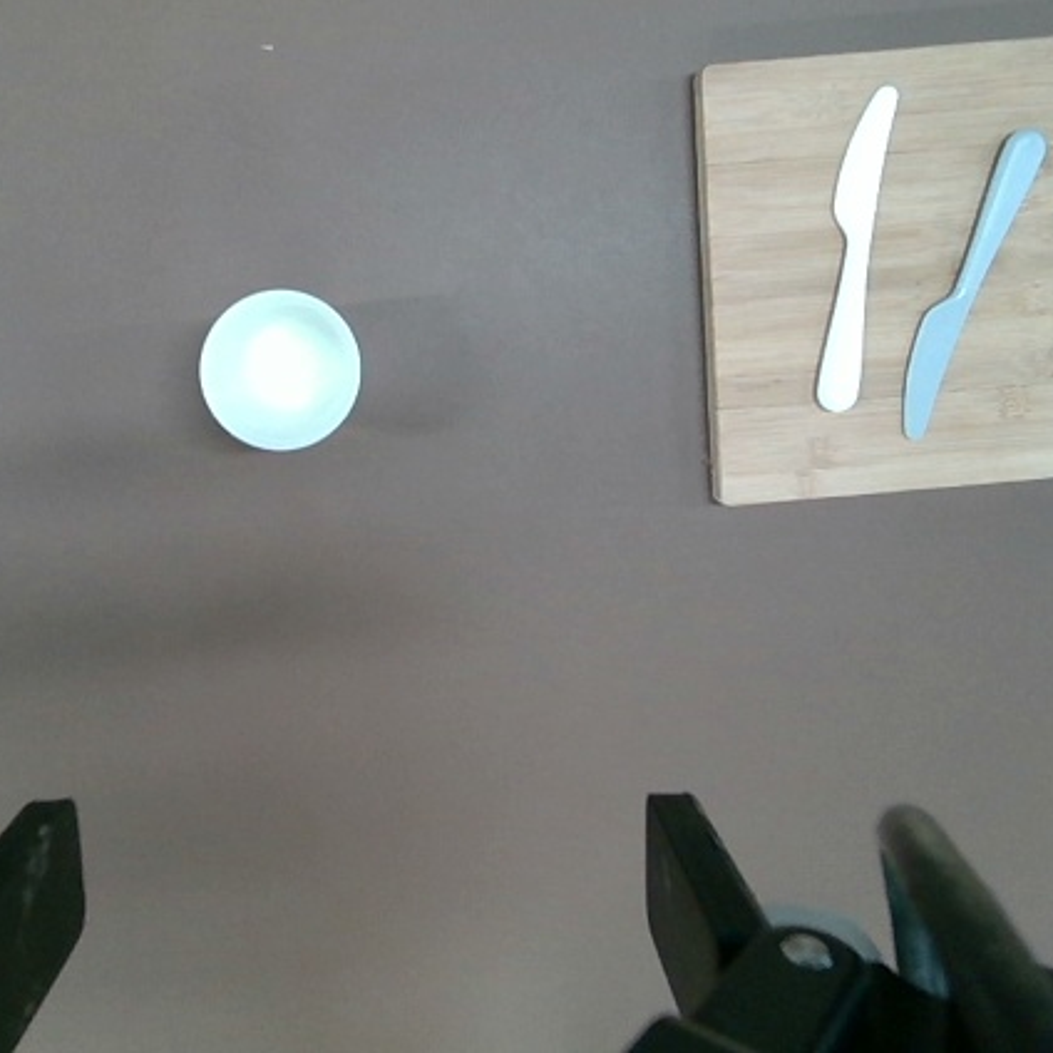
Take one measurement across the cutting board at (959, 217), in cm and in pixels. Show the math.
Actual span ≈ 23.8 cm
Opposite edges: (945, 48), (982, 483)
Span in pixels = √((982 − 945)² + (483 − 48)²) = 437 px
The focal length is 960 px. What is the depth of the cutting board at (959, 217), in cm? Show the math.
Distance = focal length × actual span ÷ span in pixels = 960 × 23.8 ÷ 437 = 52.3 cm
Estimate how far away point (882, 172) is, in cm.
51.4
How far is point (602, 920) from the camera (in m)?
0.586
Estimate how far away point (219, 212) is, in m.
0.523
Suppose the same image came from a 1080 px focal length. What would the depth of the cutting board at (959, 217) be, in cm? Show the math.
Distance = focal length × actual span ÷ span in pixels = 1080 × 23.8 ÷ 437 = 58.8 cm
